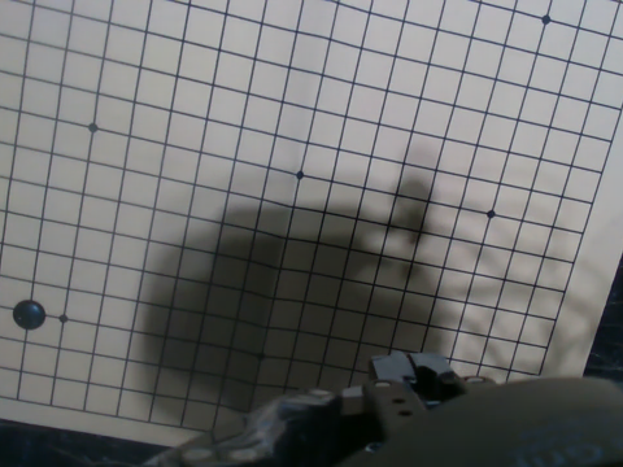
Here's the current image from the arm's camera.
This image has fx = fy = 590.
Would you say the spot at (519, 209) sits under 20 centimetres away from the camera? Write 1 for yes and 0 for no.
0
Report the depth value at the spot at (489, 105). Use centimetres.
40.8 centimetres.
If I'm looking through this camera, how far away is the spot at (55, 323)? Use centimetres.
41.5 centimetres.
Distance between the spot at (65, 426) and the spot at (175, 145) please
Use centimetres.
22.2 centimetres.
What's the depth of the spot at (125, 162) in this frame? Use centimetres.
39.7 centimetres.
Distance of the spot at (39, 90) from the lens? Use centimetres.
38.3 centimetres.
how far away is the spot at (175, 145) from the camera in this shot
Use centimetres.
39.7 centimetres.
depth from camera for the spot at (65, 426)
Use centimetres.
43.1 centimetres.
